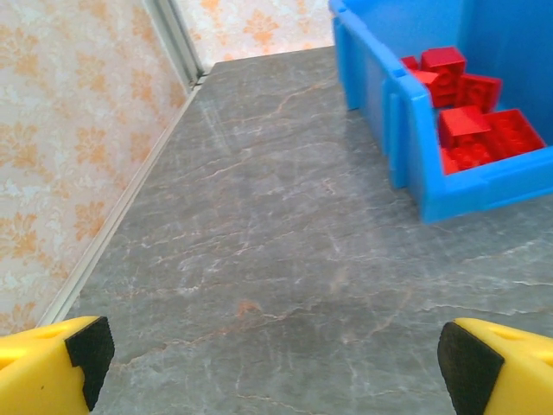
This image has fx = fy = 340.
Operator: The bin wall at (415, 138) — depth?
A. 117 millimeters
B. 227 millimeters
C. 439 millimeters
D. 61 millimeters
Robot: B
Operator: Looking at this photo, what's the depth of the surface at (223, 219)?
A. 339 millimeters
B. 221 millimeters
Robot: A
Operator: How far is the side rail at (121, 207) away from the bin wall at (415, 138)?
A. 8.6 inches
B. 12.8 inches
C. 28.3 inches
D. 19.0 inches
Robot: B
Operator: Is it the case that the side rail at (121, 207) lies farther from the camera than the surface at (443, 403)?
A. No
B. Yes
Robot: B
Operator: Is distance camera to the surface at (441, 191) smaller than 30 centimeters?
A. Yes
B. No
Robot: A
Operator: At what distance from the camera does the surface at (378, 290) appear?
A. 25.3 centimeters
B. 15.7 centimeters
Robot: A
